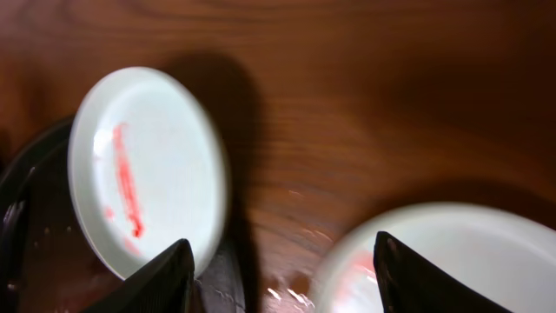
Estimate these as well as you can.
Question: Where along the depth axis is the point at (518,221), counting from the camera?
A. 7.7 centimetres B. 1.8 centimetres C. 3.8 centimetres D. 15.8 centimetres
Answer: D.

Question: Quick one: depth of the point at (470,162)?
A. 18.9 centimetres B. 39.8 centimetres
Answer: A.

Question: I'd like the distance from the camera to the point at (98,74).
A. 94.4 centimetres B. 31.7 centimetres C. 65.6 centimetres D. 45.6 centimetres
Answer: B.

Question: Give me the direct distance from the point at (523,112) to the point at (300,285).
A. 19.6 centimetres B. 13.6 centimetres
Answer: A.

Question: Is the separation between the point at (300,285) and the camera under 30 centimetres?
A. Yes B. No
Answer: A.

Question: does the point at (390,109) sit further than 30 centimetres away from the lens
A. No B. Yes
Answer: A.

